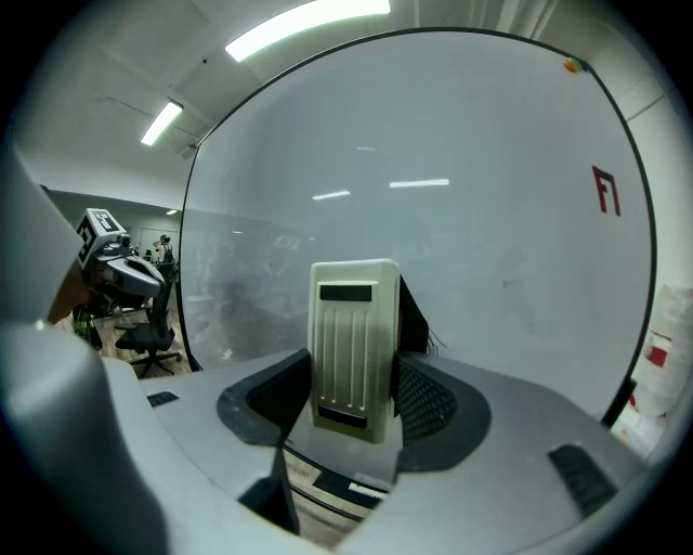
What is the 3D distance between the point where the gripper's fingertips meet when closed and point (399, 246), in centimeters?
10.8

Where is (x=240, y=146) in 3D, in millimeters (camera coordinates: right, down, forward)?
(-243, -287, 276)

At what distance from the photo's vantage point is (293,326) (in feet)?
0.699

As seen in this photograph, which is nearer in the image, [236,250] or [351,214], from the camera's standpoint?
[351,214]

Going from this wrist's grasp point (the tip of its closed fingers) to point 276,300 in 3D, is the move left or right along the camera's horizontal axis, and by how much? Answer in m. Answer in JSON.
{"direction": "left", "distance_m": 0.097}

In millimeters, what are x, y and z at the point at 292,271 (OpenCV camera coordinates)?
(-73, -2, 209)

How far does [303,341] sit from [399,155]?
0.253 m

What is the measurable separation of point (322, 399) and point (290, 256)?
6.74 inches

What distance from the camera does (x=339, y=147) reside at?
0.176m

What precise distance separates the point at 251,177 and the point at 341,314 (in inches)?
12.20

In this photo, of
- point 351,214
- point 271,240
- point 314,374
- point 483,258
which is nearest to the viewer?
point 314,374

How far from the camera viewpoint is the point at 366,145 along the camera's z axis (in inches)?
6.36

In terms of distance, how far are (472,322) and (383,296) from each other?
11.4 cm

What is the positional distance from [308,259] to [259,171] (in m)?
0.198

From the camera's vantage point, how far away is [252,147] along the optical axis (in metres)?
0.254

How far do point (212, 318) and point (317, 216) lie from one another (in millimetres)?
378

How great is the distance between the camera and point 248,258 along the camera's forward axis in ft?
0.824

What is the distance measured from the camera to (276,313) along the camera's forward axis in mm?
226

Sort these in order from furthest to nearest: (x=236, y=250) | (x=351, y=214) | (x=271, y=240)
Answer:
(x=236, y=250) → (x=271, y=240) → (x=351, y=214)

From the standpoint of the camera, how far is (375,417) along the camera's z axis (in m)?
0.074

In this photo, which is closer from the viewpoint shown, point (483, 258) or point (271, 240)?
point (483, 258)

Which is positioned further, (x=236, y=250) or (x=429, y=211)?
(x=236, y=250)

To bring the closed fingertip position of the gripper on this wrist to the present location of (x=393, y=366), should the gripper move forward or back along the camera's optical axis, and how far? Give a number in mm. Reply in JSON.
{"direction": "back", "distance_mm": 28}

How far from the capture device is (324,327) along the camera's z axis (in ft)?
0.292

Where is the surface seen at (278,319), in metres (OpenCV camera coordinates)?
(-0.102, 0.067, 0.225)

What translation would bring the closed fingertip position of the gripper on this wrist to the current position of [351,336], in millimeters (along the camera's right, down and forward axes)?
(9, -19, -23)

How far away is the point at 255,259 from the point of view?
0.798 feet
